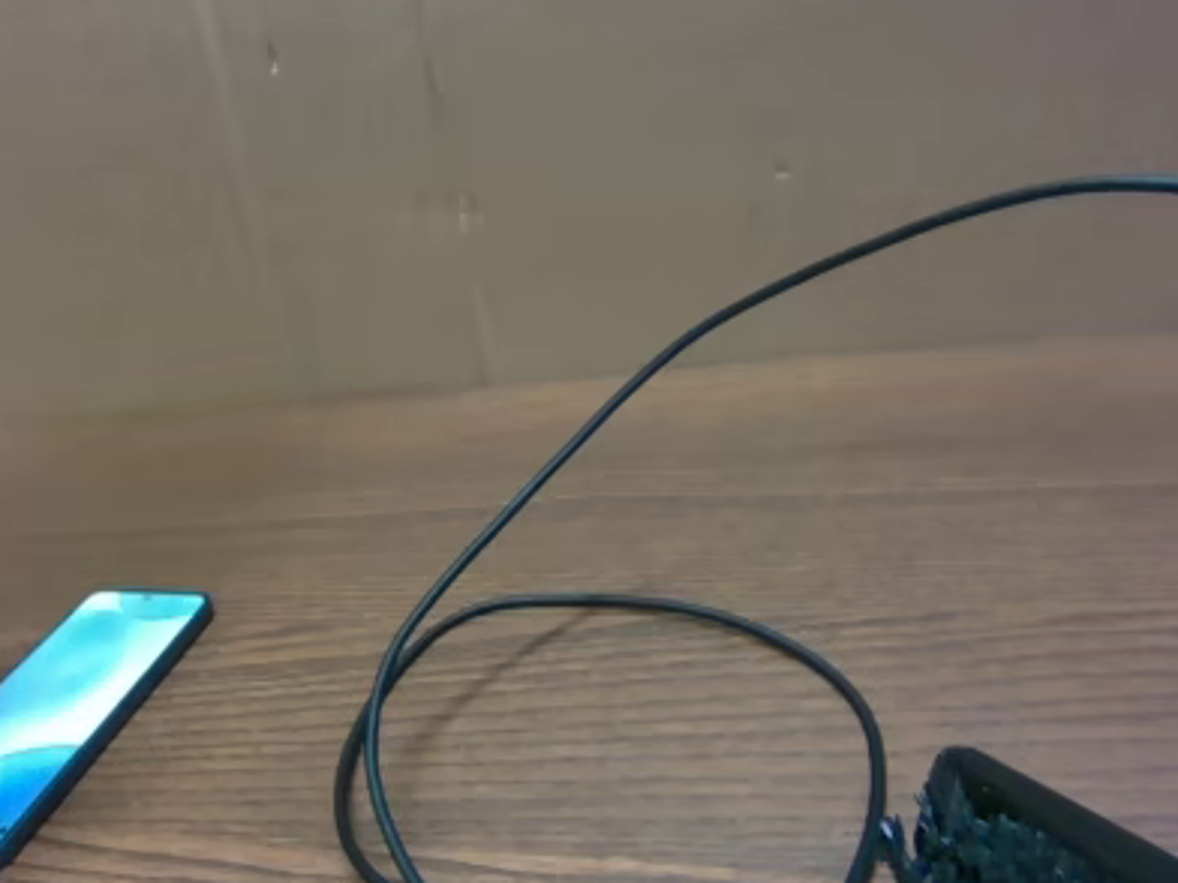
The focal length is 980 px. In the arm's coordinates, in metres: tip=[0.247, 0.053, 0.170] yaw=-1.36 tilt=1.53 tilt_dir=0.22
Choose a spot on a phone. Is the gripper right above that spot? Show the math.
Phone: at (43, 725)
Spot straight below the gripper: below the picture
Error right in the picture ≈ -0.207 m
Error up in the picture ≈ 0.234 m
Picture right, in the arm's axes = (cos(yaw), sin(yaw)) = (cos(-1.36), sin(-1.36)) = (0.209, -0.978)
Picture up, in the arm's axes = (-sin(yaw), cos(yaw)) = (0.978, 0.209)
Move = error right × picture right + error up × picture up = -0.207 × (0.209, -0.978) + 0.234 × (0.978, 0.209) = (0.186, 0.251) m
New position = tip + move = (0.247, 0.053) + (0.186, 0.251) = (0.433, 0.304) m
Length of the move = √(0.186² + 0.251²) = 0.312 m
Lined up (within 0.02 m)? 0.312 ≥ 0.02, so no
